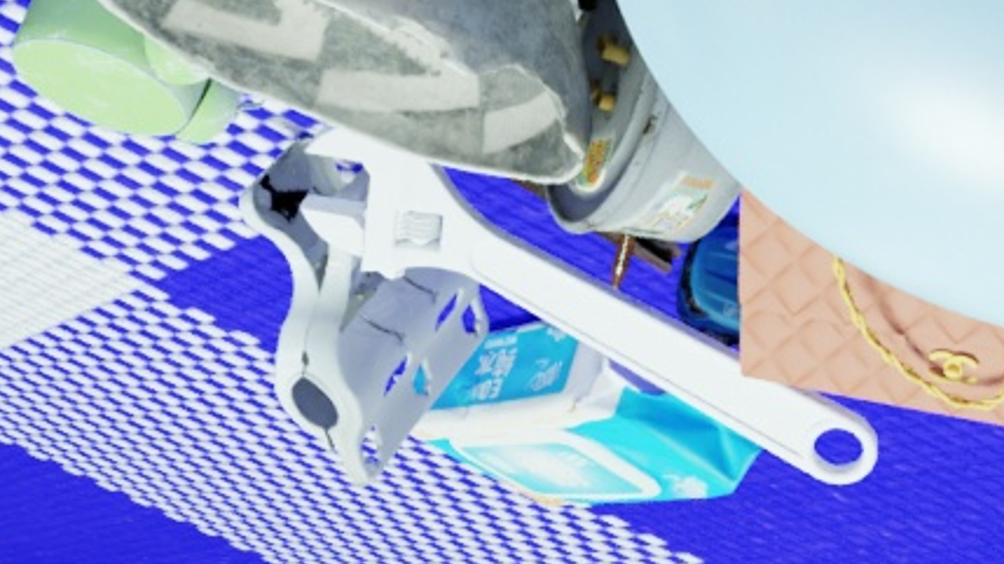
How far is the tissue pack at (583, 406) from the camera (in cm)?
113.3
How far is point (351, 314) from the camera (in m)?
0.95
